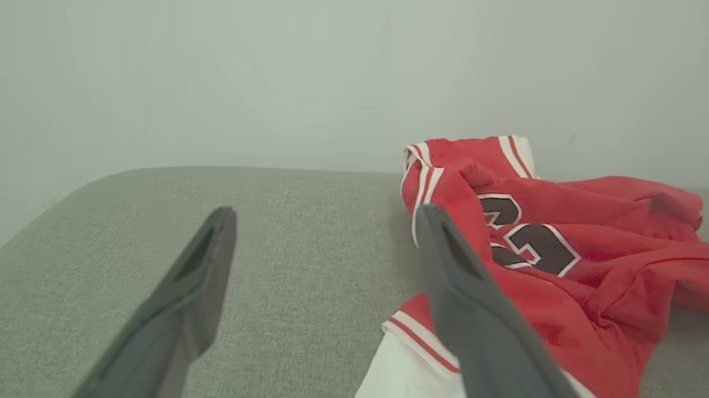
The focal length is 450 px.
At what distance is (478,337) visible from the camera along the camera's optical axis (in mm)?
77

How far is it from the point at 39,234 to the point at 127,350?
1.290 ft

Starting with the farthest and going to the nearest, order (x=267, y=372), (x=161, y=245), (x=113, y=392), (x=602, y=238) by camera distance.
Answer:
1. (x=161, y=245)
2. (x=602, y=238)
3. (x=267, y=372)
4. (x=113, y=392)

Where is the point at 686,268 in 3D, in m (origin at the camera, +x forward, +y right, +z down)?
(0.251, 0.183, 0.038)

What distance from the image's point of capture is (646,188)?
1.111 ft

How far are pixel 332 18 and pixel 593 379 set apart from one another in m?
0.511

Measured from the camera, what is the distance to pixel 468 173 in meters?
0.321

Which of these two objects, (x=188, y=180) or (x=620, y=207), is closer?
(x=620, y=207)

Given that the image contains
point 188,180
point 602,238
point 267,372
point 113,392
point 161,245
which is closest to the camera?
point 113,392

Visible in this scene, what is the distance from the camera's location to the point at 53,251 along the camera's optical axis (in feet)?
1.129

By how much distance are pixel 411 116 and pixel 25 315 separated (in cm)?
50.5

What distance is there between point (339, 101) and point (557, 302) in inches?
18.00

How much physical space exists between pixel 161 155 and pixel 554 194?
55.4 cm

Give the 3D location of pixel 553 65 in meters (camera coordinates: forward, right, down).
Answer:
(0.603, 0.262, -0.176)

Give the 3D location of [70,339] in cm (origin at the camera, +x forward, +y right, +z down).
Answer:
(25.9, -17.7, 8.8)

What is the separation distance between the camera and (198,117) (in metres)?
0.633

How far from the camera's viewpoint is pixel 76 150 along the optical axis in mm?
656

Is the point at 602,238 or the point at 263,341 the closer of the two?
the point at 263,341

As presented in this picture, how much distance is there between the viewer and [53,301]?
28.8cm

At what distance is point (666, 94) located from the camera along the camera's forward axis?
61.7 cm

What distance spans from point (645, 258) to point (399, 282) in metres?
0.146

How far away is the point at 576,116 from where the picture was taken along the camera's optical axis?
2.070 ft
